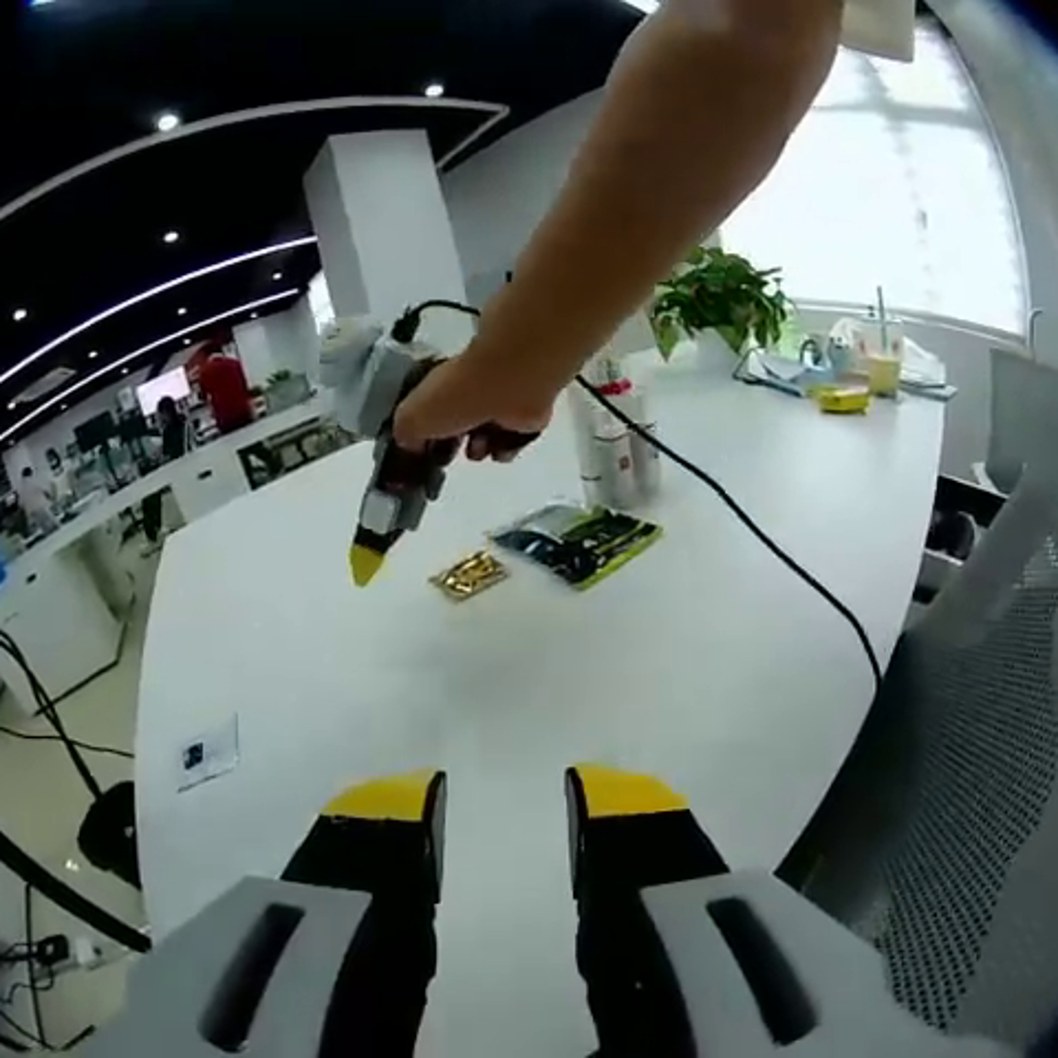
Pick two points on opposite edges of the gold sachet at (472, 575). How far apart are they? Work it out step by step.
Actual span ≈ 6.3 cm
Edges: (443, 593), (498, 560)
Span in the image = √((498 − 443)² + (593 − 560)²) = 64 px
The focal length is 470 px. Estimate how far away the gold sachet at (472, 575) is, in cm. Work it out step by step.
Depth = focal length × actual span ÷ span in the image = 470 × 6.3 ÷ 64 = 46.3 cm
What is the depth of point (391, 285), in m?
2.45
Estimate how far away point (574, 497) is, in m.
0.54
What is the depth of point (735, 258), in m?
0.85
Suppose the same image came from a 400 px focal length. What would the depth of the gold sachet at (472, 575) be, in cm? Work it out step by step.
Depth = focal length × actual span ÷ span in the image = 400 × 6.3 ÷ 64 = 39.4 cm
